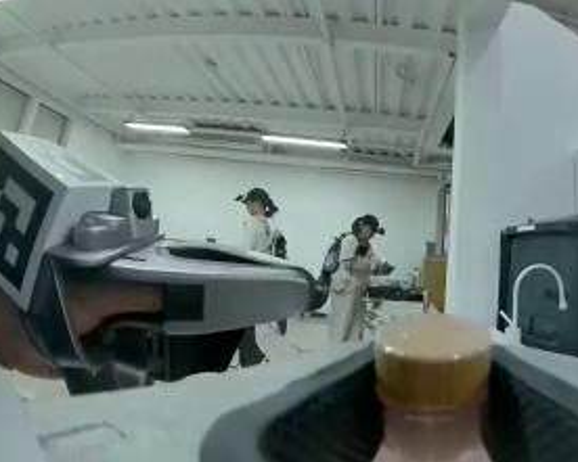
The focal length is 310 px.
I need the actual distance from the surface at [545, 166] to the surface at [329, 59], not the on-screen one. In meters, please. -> 2.132 meters.
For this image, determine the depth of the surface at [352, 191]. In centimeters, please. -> 489.5 centimeters.
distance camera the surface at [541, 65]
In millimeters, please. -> 2021 millimeters.
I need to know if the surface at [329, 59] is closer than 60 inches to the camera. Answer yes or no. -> No.
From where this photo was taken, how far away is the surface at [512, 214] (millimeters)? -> 2047 millimeters.
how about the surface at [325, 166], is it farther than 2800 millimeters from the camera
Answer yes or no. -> Yes.
